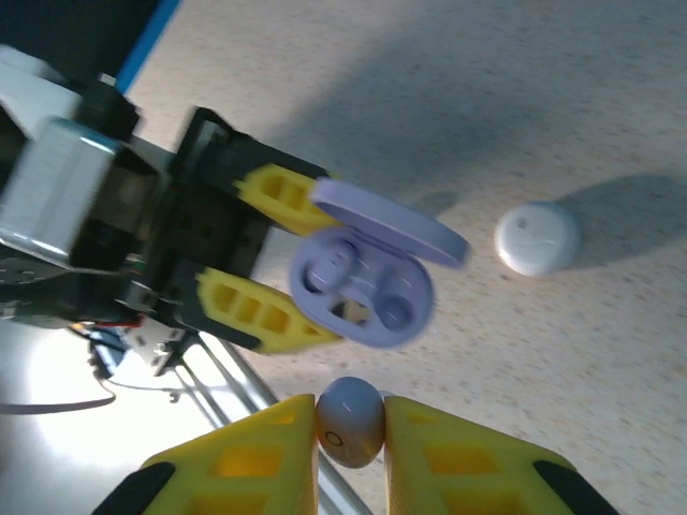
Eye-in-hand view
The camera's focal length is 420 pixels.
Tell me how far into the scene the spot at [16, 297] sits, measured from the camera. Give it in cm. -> Somewhere near 33.9 centimetres.
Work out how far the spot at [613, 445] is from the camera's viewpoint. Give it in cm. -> Approximately 23.8 centimetres.
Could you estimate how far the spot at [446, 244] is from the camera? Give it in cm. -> Approximately 13.3 centimetres.
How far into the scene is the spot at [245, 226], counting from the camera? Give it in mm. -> Roughly 220 millimetres.
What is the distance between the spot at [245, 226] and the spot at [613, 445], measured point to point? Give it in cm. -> That's roughly 24.1 centimetres.
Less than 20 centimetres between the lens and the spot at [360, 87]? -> no
